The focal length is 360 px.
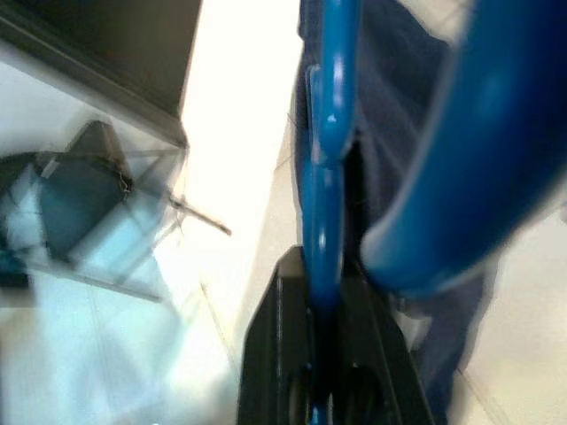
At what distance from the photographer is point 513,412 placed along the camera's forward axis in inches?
27.01

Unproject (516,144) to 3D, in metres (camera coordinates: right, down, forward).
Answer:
(0.054, -0.014, 0.082)

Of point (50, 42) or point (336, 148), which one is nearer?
point (336, 148)

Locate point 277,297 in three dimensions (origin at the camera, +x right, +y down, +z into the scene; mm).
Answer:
(-1, 19, 74)

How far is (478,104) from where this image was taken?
83 millimetres

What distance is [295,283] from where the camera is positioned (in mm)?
76

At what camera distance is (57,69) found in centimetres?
95.7

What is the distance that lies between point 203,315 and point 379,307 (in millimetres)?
1088

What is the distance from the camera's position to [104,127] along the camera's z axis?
996 mm

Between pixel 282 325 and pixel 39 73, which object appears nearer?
pixel 282 325

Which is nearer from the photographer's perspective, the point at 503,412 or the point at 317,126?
the point at 317,126

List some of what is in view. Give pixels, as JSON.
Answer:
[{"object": "blue hanger", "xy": [323, 169]}]

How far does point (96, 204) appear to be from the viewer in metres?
0.916

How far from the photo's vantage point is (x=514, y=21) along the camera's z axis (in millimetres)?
109

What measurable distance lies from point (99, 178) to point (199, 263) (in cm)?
39.5

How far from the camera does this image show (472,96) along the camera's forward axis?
3.29 inches

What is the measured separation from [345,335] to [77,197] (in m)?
1.006

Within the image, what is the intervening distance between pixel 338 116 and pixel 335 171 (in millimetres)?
11
